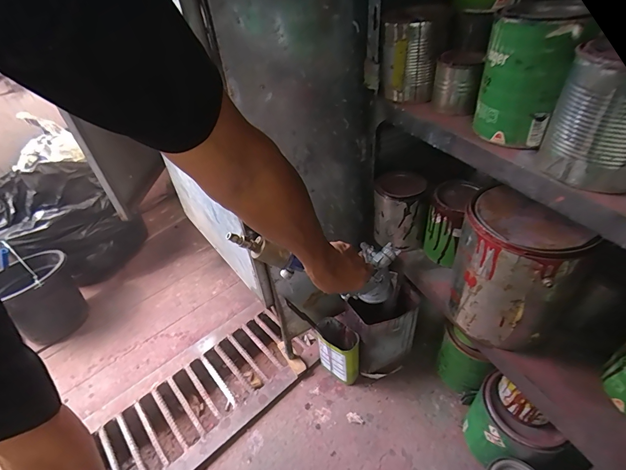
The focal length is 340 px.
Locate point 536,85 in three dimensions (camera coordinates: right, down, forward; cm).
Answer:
(23.2, -15.6, 35.5)

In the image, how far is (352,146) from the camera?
0.673 m

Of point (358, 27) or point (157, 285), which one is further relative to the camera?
point (157, 285)

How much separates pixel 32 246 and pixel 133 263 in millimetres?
346

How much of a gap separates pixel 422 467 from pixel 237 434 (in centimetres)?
45.0

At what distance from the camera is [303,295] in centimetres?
85.0

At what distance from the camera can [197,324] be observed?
117.2 centimetres

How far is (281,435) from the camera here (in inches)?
33.63

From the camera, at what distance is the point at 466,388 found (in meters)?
0.850

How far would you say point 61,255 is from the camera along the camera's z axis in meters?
1.245

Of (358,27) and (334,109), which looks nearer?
(358,27)

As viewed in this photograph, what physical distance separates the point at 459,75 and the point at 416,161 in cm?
32.4

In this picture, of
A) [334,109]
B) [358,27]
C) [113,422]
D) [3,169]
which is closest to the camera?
[358,27]

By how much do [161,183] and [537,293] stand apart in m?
1.902

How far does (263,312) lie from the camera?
115.4cm

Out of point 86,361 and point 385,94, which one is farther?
point 86,361

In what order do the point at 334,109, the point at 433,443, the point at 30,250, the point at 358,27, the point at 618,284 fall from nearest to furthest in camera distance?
the point at 618,284
the point at 358,27
the point at 334,109
the point at 433,443
the point at 30,250

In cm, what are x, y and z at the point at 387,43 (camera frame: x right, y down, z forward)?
(11.2, -29.0, 51.6)

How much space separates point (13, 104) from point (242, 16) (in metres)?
1.523

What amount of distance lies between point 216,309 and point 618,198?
1135mm

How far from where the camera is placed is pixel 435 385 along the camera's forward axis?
3.012 ft

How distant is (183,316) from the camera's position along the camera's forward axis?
1.224 meters

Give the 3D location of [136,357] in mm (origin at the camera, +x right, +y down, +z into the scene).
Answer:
(-560, 391, 1085)
